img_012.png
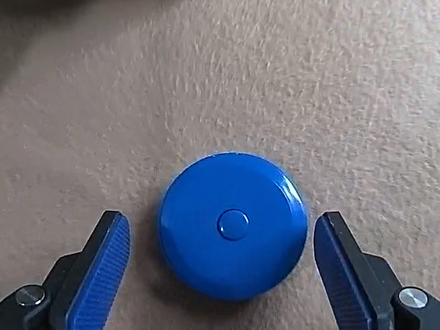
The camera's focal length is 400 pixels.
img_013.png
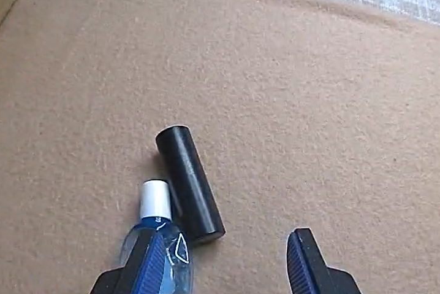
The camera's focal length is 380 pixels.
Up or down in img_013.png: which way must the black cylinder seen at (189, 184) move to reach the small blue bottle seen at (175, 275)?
down
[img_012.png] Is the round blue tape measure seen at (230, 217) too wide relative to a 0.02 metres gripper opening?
yep
